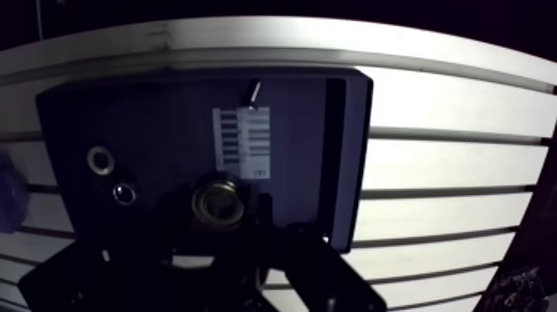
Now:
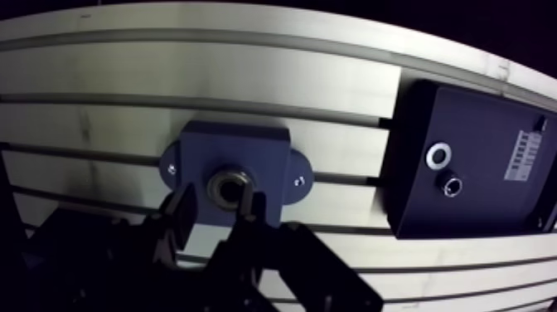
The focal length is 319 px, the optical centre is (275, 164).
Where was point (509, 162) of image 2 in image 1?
[215, 155]
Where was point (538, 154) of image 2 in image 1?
[274, 137]
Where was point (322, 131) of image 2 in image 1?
[15, 150]
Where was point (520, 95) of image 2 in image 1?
[209, 59]
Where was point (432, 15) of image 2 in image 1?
[56, 16]
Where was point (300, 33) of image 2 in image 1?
out of view
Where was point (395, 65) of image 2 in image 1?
[37, 80]
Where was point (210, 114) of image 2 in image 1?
out of view
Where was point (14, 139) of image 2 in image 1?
out of view
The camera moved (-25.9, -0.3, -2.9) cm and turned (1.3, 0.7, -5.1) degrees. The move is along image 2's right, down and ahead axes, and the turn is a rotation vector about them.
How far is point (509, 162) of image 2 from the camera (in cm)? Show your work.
In image 1: (215, 155)
Lens distortion: too large to triangulate
Depth: about 23.6 cm
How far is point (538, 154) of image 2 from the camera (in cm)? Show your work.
In image 1: (274, 137)
Lens distortion: too large to triangulate
Depth: about 23.2 cm
